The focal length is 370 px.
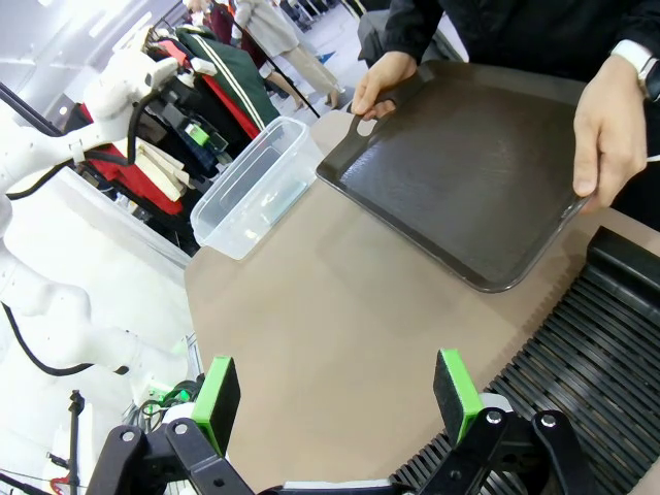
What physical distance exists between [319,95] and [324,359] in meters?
3.396

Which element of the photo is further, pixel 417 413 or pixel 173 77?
pixel 173 77

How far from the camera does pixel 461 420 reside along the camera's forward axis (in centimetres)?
11.0

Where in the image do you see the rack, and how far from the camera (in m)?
(588,351), 0.275 m

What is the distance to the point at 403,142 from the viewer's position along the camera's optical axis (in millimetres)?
529

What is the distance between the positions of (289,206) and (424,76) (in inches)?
14.97

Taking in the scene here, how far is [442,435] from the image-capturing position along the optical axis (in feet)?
1.062

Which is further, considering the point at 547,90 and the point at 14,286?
the point at 14,286

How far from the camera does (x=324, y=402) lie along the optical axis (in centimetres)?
45.8

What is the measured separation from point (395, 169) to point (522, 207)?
20.9 centimetres

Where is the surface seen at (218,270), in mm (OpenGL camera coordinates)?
(-265, -32, -848)

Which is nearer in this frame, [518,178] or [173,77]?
[518,178]

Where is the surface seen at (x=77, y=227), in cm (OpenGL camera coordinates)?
(-129.4, 15.1, -159.9)

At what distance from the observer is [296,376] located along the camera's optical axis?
1.684 ft

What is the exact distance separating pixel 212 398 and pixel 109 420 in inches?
50.24

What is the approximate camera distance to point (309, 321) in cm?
56.2

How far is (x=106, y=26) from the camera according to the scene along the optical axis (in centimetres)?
360.3

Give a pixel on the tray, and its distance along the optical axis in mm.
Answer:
[485, 175], 395 mm

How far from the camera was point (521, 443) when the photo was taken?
94 millimetres
